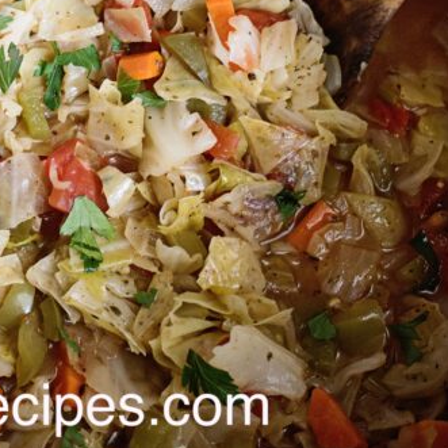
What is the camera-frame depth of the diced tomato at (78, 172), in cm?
95.0
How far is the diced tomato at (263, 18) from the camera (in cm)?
97.8
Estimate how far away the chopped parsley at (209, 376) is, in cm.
91.8
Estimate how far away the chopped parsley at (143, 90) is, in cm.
96.5
